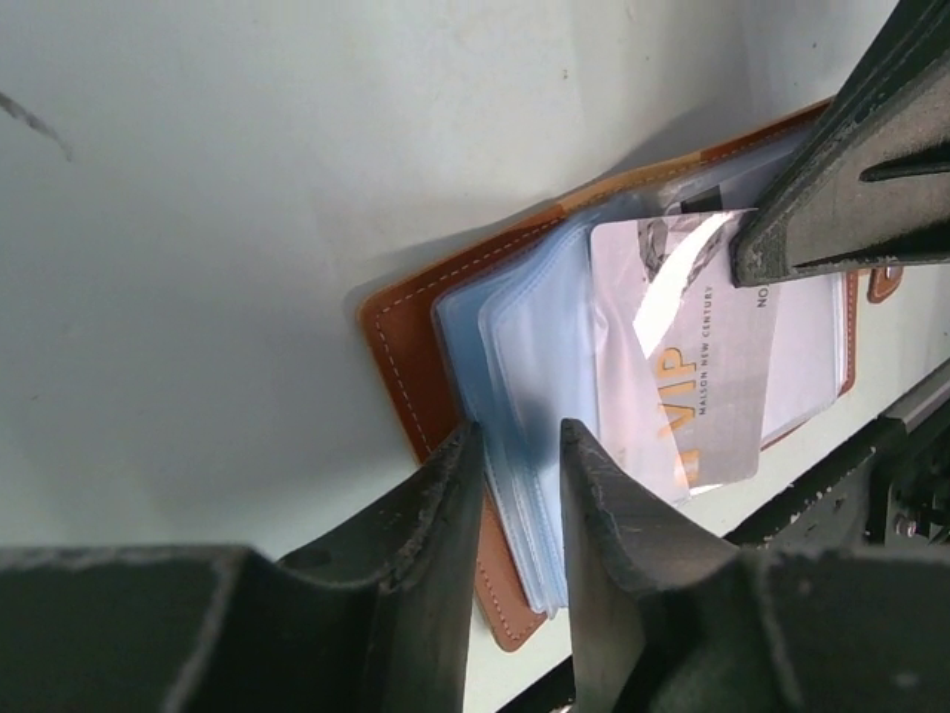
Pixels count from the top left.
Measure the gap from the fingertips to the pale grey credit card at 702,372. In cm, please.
6.0 centimetres

